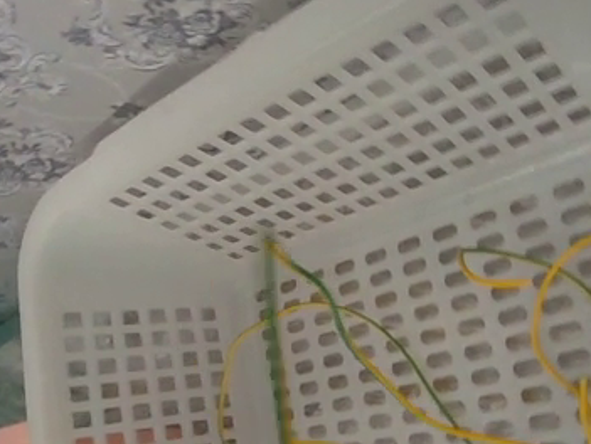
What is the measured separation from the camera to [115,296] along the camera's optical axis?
28.6 cm

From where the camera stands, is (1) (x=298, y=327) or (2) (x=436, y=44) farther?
(1) (x=298, y=327)

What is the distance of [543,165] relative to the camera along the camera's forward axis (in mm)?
249

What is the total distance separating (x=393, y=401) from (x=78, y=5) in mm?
194

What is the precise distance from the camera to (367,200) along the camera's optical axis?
0.901ft

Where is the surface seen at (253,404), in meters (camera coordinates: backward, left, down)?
(-0.310, 0.020, 0.086)

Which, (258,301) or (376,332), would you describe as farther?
(258,301)

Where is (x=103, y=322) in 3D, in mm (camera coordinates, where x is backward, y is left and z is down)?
(-280, 84, 44)

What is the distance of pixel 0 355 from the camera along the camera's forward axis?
0.463 m

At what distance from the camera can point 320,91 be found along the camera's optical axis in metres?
0.213

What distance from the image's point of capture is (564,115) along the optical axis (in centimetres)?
23.1

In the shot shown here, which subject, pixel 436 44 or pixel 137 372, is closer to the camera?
pixel 436 44

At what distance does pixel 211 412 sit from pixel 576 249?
16.7 centimetres

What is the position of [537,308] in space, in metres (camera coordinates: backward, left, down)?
(-0.245, -0.085, 0.031)

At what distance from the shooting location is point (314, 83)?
0.687 ft

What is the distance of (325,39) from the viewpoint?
0.639ft

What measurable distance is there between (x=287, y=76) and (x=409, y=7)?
42 millimetres

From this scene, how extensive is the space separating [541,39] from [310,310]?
153 mm

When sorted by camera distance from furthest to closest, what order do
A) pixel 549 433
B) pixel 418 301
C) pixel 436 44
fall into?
pixel 418 301 → pixel 549 433 → pixel 436 44

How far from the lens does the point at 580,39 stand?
7.67 inches

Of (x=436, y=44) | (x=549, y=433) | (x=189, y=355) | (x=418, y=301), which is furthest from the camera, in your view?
(x=189, y=355)

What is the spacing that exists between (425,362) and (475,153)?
8.4 cm

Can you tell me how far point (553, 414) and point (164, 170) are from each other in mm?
163
